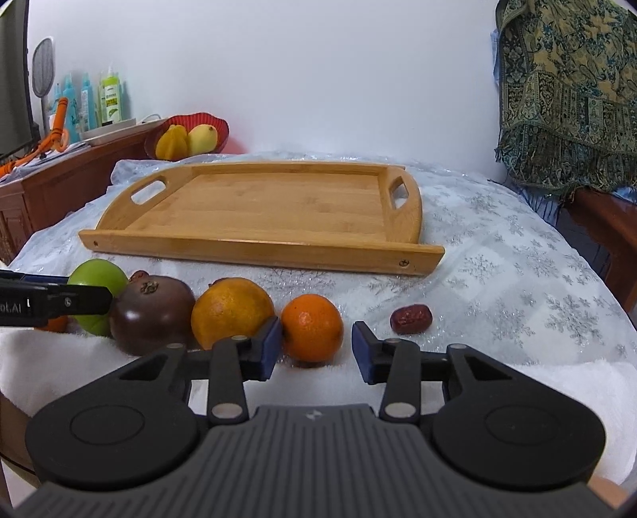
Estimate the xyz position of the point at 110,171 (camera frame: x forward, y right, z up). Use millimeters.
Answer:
(542, -472, 190)

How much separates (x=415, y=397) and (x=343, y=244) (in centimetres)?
16.9

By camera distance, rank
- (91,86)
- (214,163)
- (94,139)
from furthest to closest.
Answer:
(91,86), (94,139), (214,163)

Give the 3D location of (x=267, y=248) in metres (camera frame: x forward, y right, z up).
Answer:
(0.236, -0.038, 0.005)

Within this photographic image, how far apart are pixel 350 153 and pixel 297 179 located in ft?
1.227

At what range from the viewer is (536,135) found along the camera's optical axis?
0.469 metres

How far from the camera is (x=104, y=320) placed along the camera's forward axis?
16.6 cm

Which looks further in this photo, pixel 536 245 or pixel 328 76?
pixel 328 76

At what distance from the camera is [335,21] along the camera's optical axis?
22.41 inches

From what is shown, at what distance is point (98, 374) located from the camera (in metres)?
0.142

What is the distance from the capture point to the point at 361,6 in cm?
53.5

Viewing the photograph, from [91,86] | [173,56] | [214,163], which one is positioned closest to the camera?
[214,163]

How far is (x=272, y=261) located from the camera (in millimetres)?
244

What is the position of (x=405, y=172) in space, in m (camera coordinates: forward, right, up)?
(0.344, 0.111, 0.101)

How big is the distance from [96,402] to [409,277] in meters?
0.224

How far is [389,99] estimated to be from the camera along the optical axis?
65.3 centimetres

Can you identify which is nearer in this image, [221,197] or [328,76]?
[221,197]

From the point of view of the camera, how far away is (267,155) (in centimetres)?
67.5

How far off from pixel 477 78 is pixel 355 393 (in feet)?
2.542

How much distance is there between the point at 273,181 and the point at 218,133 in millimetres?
338

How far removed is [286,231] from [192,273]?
97 mm

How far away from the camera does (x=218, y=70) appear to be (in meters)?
0.678

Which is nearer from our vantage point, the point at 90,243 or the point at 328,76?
the point at 90,243
